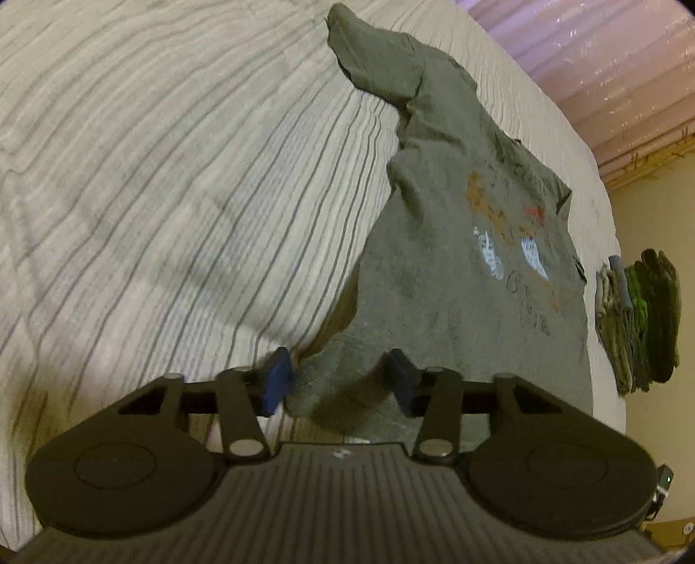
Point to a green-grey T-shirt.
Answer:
[456, 278]

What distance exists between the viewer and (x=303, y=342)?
156 mm

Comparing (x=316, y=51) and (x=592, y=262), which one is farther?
(x=592, y=262)

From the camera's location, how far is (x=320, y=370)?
14.5cm

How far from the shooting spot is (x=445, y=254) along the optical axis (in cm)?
21.6

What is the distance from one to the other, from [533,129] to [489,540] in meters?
0.762

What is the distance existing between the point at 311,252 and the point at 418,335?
0.253ft

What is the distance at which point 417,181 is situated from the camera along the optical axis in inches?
8.82

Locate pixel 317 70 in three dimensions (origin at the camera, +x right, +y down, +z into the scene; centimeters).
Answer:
(-2.6, -17.8, 22.5)

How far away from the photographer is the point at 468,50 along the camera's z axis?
0.505m

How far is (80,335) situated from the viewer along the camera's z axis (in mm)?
96

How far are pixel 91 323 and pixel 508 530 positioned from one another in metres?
0.149

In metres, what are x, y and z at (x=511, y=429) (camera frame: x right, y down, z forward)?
(0.039, 0.034, 0.063)

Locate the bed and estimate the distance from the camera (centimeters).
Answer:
[174, 174], 13.5 centimeters

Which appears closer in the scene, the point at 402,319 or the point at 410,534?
the point at 410,534

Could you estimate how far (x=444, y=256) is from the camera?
21.5 centimetres

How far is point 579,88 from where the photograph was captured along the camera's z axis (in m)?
1.122

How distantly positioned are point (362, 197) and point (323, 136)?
5.0cm

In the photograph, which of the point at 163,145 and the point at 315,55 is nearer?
the point at 163,145
